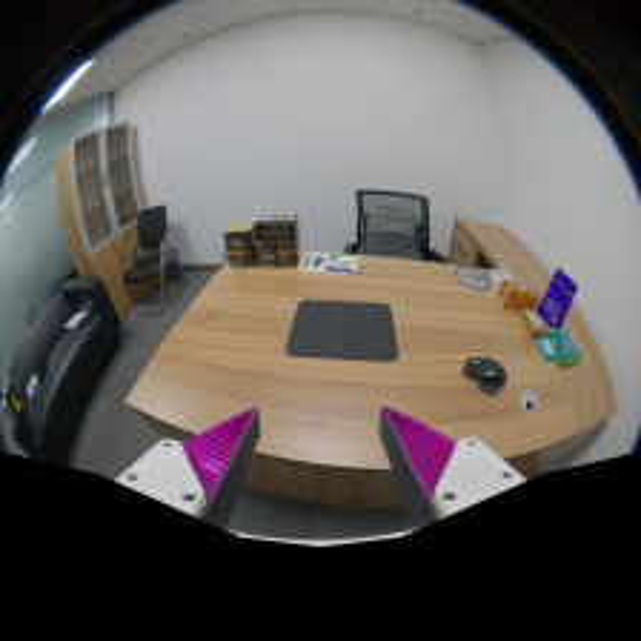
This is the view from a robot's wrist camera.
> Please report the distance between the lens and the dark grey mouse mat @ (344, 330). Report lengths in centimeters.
61.8
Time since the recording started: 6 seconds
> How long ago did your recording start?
6 seconds ago
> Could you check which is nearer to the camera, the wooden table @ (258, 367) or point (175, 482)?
point (175, 482)
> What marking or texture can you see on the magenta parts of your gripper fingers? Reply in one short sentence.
They have a row of parallel ridges.
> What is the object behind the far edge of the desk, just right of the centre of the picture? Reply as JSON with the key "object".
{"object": "black office chair"}
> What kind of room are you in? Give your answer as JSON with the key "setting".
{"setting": "office"}
